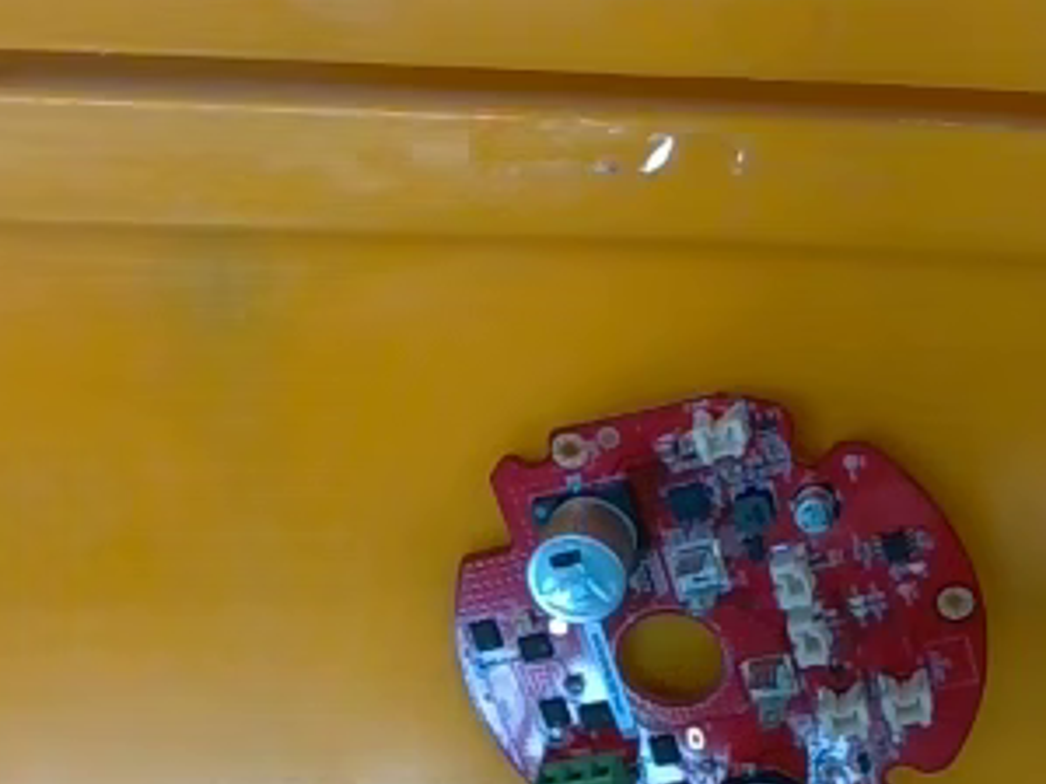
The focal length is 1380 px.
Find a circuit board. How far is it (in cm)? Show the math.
Location: (844, 624)
Edge pixels: (456, 635), (984, 626)
Span in the image = √((984 - 456)² + (635 - 626)²) = 528 px
True span ≈ 9.1 cm
Distance from the camera = focal length × true span / span in the image = 1380 × 9.1 / 528 = 23.8 cm
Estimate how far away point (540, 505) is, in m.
0.230
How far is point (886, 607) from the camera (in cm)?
23.2
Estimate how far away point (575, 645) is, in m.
0.241
